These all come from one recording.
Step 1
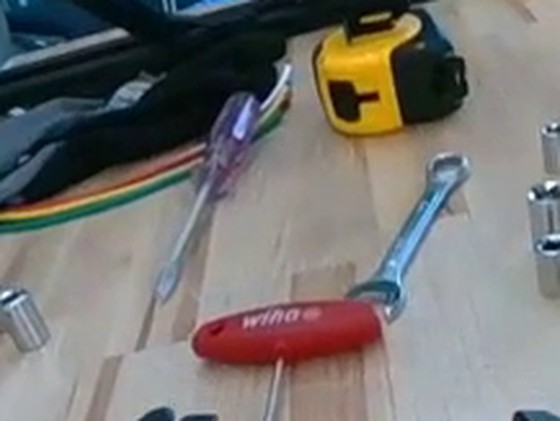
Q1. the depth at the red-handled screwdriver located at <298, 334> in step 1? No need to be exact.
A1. 326 mm

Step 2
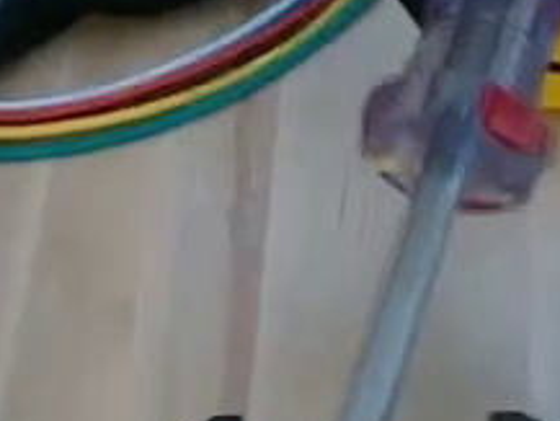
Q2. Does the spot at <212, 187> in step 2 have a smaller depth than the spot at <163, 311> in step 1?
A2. yes

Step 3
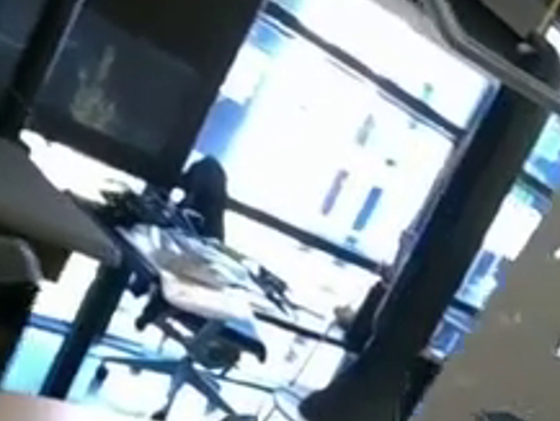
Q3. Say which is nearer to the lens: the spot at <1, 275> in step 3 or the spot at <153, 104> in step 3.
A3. the spot at <1, 275> in step 3

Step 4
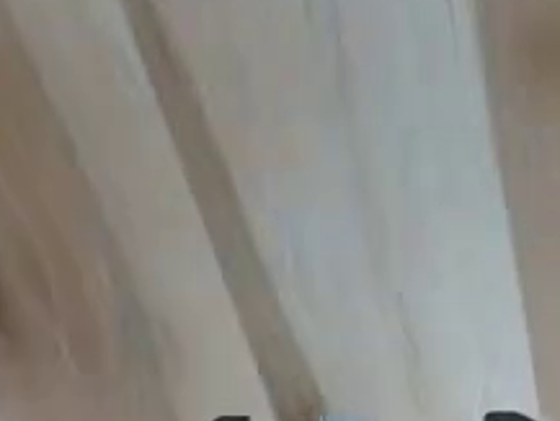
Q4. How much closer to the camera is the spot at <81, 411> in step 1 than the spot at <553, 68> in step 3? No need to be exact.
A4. 1516 mm

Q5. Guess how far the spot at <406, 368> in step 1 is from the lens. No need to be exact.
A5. 311 mm

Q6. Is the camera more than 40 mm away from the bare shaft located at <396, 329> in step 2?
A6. yes

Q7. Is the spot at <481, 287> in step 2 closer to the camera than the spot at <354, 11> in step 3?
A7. yes

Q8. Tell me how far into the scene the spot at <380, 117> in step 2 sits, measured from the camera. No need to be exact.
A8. 109 mm

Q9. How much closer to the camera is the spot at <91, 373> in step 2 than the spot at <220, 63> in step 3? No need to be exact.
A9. 3364 mm

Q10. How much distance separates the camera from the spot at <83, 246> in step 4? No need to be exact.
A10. 122 mm

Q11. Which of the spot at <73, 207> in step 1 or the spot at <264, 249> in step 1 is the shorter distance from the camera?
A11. the spot at <264, 249> in step 1

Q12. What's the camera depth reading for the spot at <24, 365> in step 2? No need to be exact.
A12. 285 mm

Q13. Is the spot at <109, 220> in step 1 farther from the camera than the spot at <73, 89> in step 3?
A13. no

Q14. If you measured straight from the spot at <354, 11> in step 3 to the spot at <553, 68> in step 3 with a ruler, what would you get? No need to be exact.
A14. 2083 mm

